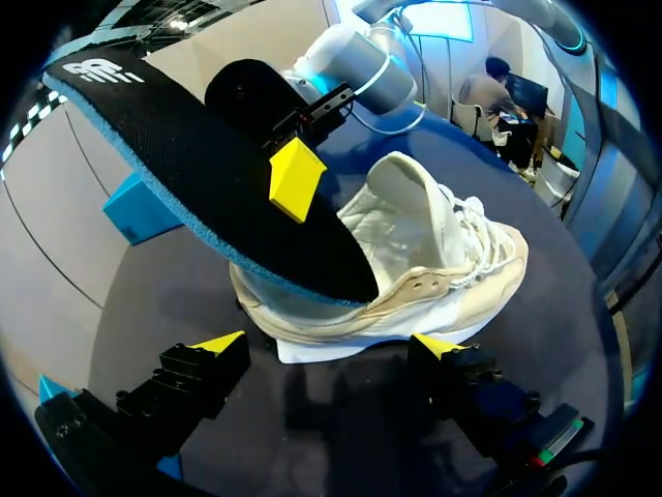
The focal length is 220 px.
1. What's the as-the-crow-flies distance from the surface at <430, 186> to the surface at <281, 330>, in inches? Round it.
5 inches
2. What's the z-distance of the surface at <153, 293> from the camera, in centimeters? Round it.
28 centimeters
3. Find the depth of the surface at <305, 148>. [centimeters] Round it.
10 centimeters
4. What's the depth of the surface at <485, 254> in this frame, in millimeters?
135 millimeters
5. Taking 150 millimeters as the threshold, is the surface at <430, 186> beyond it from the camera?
no
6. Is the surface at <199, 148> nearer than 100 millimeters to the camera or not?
yes
